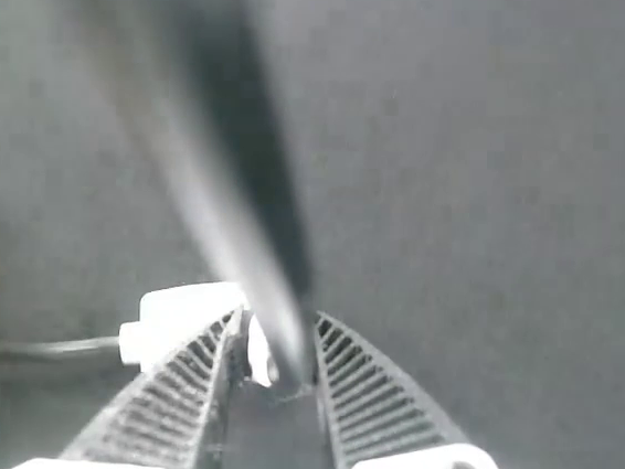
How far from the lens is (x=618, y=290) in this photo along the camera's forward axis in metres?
0.20

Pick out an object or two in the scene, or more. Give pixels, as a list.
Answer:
- blurred dark cable (246, 195)

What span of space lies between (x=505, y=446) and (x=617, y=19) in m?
0.22

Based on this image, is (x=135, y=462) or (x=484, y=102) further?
(x=484, y=102)

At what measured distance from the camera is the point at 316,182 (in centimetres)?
21.0

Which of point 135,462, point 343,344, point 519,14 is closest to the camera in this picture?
point 135,462

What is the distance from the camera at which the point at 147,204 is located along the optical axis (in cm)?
19.9

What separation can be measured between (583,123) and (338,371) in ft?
0.64

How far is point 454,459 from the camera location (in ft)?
0.25

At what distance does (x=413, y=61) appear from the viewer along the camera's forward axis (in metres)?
0.24

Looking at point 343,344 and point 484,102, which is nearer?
point 343,344

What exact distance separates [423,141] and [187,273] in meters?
0.12

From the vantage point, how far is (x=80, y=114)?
8.40 inches

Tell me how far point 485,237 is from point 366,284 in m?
0.05

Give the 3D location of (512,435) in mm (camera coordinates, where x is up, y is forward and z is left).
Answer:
(-70, 177, -70)

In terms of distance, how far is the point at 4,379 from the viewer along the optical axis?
0.17 m

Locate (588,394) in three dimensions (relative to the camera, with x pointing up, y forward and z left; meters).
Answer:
(-0.058, 0.184, -0.100)

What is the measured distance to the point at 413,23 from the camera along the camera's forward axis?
25.0 cm
